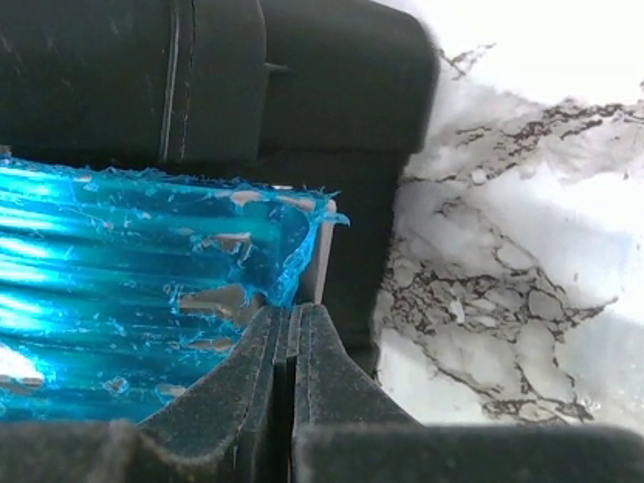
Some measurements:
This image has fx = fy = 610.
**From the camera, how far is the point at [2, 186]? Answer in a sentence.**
Its depth is about 13.5 centimetres.

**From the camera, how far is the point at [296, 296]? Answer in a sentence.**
Its depth is about 15.9 centimetres.

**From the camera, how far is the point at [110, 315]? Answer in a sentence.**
Its depth is about 14.3 centimetres.

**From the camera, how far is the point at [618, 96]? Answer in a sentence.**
Its depth is about 16.4 centimetres.

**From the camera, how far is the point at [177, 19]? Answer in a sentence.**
Its depth is about 13.7 centimetres.

